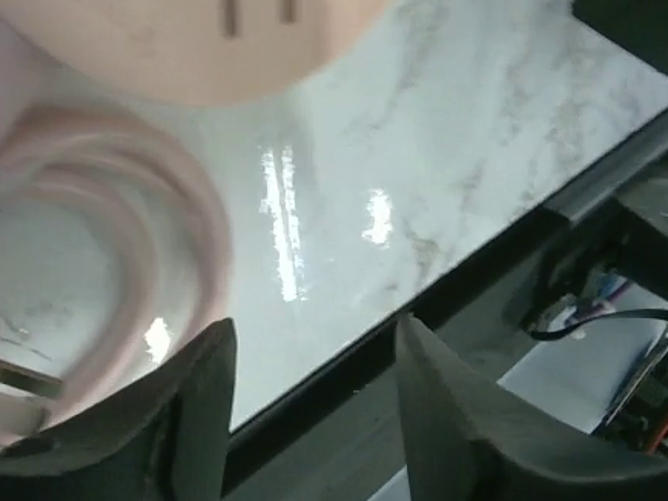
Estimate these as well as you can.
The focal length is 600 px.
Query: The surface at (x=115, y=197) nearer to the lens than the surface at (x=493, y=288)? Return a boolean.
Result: True
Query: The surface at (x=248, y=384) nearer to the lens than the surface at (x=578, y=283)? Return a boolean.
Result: True
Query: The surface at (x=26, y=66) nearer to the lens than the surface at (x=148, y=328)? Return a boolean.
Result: True
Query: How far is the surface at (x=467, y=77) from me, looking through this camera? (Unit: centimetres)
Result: Maybe 21.3 centimetres.
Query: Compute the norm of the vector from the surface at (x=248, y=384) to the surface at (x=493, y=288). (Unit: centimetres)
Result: About 16.3 centimetres, straight-line.
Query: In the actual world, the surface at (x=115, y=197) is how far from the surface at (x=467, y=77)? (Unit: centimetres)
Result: ~13.2 centimetres
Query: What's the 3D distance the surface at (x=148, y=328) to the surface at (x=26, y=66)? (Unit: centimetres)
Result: 8.3 centimetres
